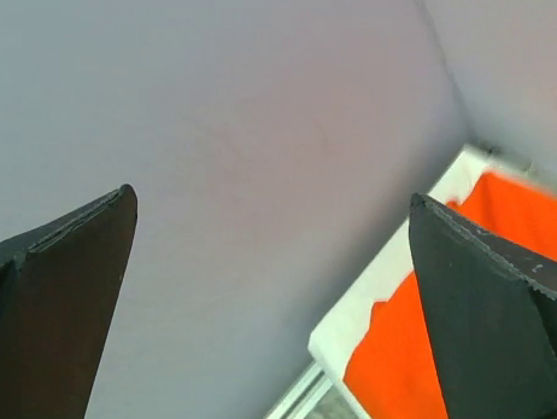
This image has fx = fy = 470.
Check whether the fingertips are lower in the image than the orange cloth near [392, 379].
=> no
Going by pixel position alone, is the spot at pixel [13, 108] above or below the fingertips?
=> above
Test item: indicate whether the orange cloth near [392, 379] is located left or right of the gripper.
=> right
